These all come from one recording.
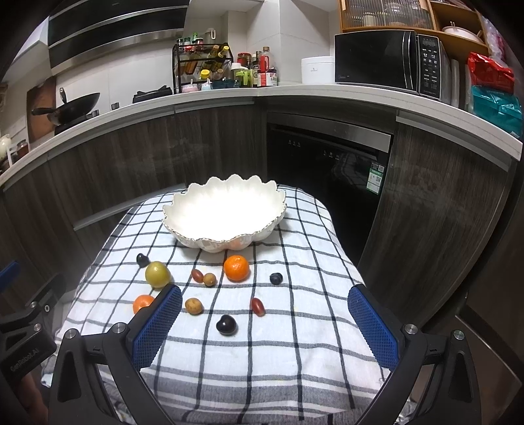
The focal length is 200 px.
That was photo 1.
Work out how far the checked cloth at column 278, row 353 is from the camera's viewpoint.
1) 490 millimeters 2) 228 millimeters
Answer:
2
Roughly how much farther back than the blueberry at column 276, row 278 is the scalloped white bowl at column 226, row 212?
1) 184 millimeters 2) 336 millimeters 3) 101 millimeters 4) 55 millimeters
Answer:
1
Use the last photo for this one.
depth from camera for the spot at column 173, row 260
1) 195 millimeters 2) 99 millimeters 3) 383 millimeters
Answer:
3
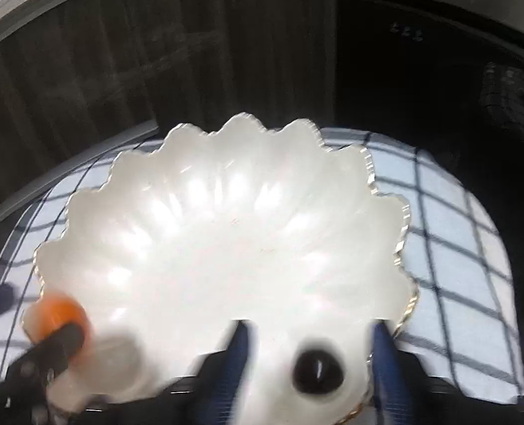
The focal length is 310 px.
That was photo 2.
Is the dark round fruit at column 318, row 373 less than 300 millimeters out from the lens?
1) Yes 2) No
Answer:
1
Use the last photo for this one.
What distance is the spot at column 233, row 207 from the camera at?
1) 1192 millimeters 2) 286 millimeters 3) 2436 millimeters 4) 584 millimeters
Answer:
2
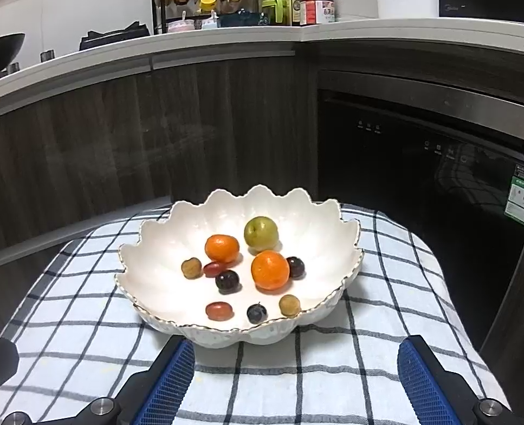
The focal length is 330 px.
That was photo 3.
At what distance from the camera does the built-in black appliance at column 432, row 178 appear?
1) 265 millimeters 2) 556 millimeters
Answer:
2
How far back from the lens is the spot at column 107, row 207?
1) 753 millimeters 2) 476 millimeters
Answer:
1
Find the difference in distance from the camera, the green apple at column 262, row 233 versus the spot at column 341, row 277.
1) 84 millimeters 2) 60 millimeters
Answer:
1
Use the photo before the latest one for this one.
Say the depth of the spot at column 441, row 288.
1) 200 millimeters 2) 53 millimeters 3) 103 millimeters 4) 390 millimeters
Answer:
1
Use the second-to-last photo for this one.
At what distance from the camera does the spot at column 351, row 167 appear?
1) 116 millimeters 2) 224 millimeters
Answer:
2
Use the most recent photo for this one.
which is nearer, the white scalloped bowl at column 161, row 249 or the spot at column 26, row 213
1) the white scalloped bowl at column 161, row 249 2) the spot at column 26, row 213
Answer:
1
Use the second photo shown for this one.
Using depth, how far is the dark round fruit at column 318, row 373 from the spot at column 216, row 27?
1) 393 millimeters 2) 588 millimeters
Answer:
2
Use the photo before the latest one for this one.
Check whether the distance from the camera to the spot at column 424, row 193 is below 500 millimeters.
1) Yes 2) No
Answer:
1
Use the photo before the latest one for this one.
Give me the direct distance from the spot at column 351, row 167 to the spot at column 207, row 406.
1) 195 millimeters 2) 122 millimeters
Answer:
1
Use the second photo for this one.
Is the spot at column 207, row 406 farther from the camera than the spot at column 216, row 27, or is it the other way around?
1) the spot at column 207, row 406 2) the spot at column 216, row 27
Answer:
2
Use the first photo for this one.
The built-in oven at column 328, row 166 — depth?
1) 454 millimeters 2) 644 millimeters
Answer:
2
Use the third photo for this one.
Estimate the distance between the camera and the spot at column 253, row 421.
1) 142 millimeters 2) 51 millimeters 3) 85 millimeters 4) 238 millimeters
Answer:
4
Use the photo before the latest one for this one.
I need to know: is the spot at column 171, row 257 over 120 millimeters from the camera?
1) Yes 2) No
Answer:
1
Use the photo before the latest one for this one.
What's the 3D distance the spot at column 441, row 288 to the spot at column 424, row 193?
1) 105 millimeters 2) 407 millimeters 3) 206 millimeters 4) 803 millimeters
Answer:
1
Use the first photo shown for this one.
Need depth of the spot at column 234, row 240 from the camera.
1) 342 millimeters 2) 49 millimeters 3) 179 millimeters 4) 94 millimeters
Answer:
1
